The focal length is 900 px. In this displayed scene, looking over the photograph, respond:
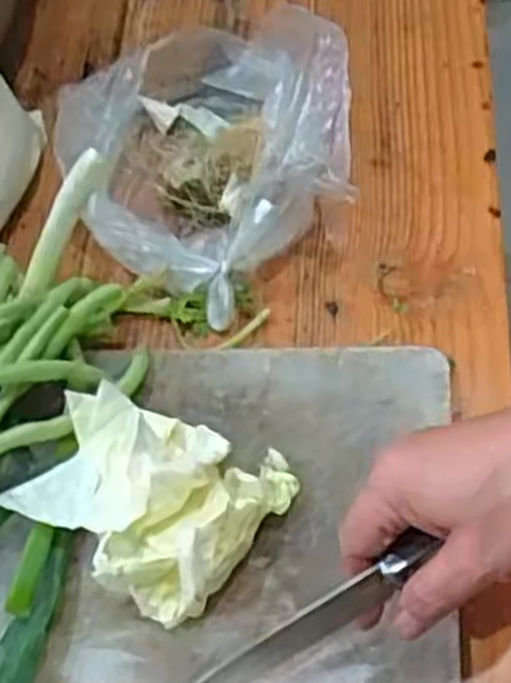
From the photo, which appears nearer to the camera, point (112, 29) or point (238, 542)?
point (238, 542)

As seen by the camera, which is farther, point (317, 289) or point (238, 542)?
point (317, 289)

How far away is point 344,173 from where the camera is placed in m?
0.500

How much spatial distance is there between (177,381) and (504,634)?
220 mm

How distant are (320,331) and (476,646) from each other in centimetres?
19.5

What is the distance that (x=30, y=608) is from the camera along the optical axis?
0.442 meters

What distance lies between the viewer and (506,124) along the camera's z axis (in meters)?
1.602

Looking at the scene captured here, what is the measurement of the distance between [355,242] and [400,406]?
4.56 inches

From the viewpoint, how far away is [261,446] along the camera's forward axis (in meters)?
0.487

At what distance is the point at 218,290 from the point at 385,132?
16.0 cm

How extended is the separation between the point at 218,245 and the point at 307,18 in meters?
0.138

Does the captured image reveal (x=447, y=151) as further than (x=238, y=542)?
Yes

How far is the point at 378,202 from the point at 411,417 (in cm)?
14.9

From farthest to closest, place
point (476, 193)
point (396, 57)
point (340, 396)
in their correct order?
1. point (396, 57)
2. point (476, 193)
3. point (340, 396)

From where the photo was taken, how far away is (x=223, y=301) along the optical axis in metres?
0.528

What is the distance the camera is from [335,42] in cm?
50.8

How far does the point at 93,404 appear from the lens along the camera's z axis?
47.4cm

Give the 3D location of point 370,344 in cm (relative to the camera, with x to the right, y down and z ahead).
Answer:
(6.5, 0.2, 50.6)

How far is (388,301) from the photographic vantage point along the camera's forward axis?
526mm

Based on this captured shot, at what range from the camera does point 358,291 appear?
0.534 m

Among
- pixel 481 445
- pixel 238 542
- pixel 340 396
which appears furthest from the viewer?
pixel 340 396

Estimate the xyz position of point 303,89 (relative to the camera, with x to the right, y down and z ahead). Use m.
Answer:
(0.028, -0.142, 0.512)

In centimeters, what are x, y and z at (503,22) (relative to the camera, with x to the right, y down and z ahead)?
(40.9, -52.5, 147.2)
